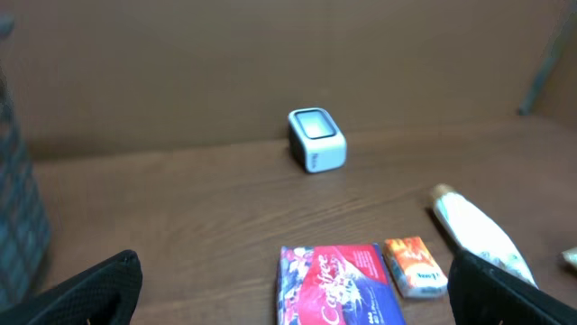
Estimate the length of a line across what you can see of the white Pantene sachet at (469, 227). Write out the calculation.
Real span ≈ 18.5 cm
Opposite edges: (431, 195), (534, 282)
Span in the image = sqrt((534 - 431)^2 + (282 - 195)^2) = 135 px
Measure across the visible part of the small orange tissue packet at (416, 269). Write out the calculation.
Real span ≈ 7.6 cm
Opposite edges: (402, 239), (429, 297)
Span in the image = sqrt((429 - 402)^2 + (297 - 239)^2) = 64 px
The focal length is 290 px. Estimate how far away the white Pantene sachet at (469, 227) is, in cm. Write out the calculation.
Depth = focal length * real span / span in the image = 290 * 18.5 / 135 = 39.7 cm
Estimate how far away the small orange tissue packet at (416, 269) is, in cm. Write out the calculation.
Depth = focal length * real span / span in the image = 290 * 7.6 / 64 = 34.4 cm
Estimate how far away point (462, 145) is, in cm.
72.8
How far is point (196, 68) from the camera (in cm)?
58.6
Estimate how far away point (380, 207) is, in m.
0.51
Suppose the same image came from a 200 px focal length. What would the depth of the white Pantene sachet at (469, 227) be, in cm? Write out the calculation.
Depth = focal length * real span / span in the image = 200 * 18.5 / 135 = 27.4 cm
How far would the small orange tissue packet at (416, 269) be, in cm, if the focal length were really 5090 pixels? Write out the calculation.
Depth = focal length * real span / span in the image = 5090 * 7.6 / 64 = 604.4 cm
